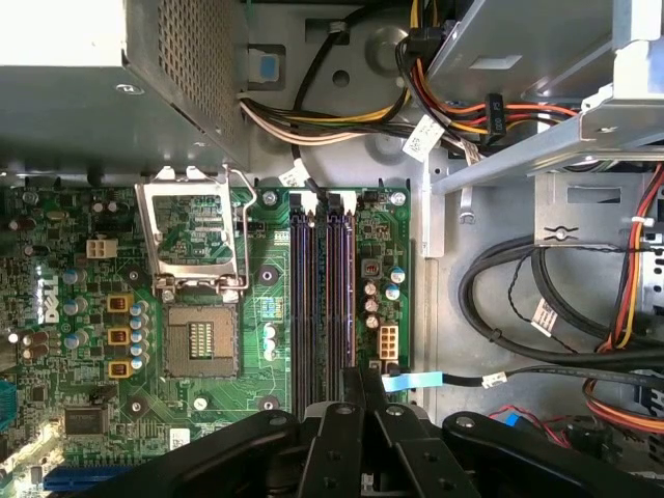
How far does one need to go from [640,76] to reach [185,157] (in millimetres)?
164

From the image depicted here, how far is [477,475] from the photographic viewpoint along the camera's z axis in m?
0.104

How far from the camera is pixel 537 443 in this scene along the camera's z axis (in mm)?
97

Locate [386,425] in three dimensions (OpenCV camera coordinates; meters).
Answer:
(0.014, 0.046, 0.108)

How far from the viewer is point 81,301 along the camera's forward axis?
0.225 m

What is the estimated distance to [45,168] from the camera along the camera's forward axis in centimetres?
22.0

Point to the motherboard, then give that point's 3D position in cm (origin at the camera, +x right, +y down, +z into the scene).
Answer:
[258, 312], at (-4.2, 3.3, 23.2)

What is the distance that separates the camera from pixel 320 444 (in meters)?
0.095

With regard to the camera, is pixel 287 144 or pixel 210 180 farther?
pixel 287 144

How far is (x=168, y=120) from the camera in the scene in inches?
5.06

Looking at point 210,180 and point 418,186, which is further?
point 418,186

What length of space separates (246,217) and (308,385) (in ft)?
0.324

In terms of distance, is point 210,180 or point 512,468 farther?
point 210,180

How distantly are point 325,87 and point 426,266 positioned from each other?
121 millimetres

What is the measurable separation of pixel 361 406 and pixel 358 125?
15.6 centimetres

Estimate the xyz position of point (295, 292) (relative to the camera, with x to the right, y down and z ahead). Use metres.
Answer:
(-0.021, 0.021, 0.226)

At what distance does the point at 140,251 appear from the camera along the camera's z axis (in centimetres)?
22.8

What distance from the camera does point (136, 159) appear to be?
191 millimetres
